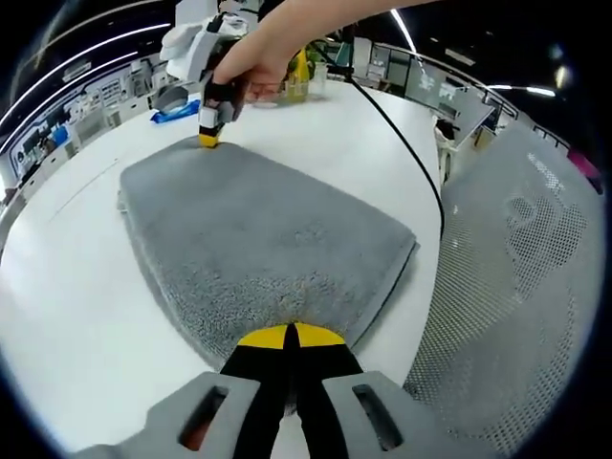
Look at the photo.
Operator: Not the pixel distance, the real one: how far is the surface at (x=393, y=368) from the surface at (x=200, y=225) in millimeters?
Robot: approximately 184 mm
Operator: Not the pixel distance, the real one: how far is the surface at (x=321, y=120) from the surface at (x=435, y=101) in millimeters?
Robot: approximately 6883 mm
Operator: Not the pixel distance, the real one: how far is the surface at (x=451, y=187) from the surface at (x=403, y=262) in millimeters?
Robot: approximately 241 mm
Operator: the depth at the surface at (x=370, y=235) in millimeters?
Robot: approximately 152 mm
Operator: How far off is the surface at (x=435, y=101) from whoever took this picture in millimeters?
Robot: approximately 4267 mm
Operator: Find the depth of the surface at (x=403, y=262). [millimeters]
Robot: approximately 137 mm
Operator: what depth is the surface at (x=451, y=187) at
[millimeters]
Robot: approximately 265 mm
